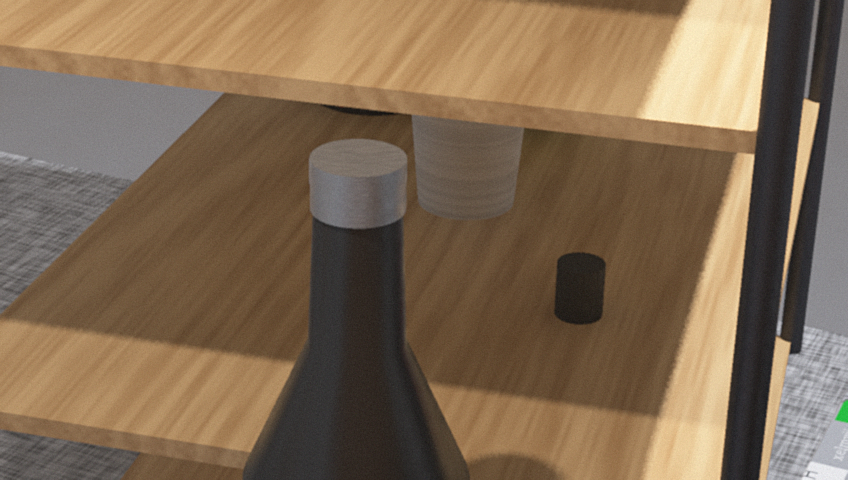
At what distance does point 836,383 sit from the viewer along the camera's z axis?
1.062 meters

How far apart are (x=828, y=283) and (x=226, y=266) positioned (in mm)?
1959

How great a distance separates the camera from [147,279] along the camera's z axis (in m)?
0.816

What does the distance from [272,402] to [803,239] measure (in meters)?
0.438

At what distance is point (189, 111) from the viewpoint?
3.213 metres

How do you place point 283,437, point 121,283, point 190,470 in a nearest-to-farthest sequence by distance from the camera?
point 283,437 < point 121,283 < point 190,470

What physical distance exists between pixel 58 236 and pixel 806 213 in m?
0.480

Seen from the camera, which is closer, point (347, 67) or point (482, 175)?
point (347, 67)

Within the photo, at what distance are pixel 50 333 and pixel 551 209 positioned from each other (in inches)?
9.91

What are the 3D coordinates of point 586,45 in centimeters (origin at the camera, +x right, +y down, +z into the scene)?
(5.7, -6.8, 65.8)

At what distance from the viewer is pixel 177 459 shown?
0.961 meters

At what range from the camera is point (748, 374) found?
61.7cm

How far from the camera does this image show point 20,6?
0.683 meters

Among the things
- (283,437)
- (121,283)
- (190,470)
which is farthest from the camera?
(190,470)

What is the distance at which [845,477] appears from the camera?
90.1 cm

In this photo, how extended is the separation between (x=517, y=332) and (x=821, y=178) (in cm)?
33.2

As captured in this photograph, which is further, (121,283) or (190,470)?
(190,470)

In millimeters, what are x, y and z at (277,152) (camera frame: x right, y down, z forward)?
(-74, -44, 946)

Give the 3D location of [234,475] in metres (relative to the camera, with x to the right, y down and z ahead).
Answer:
(-0.096, 0.119, 0.949)

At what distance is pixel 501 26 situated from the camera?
67.4 cm

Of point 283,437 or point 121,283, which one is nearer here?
point 283,437

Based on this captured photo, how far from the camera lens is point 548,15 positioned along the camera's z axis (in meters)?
0.686

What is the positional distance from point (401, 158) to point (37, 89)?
2808mm
